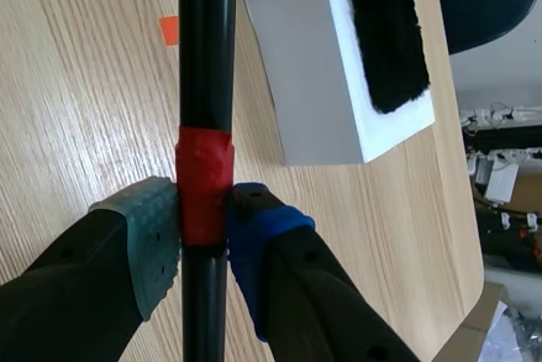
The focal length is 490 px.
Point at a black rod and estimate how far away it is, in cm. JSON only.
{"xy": [206, 16], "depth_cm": 10.6}
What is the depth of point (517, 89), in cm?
181.2
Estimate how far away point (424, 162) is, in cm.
56.2
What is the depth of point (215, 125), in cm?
11.6
